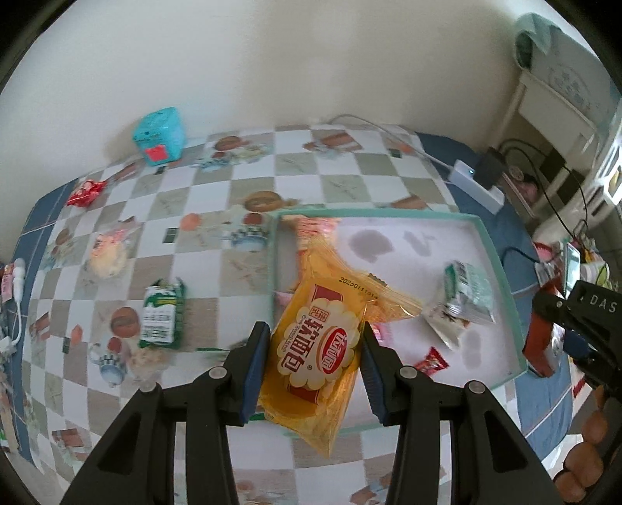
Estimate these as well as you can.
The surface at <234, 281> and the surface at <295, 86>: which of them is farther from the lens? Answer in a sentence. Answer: It's the surface at <295, 86>.
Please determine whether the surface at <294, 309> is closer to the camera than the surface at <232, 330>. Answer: Yes
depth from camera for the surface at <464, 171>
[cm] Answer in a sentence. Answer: The camera is 34.0 centimeters from the surface at <464, 171>.
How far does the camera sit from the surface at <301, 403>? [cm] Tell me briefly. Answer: Around 8.7 centimeters.
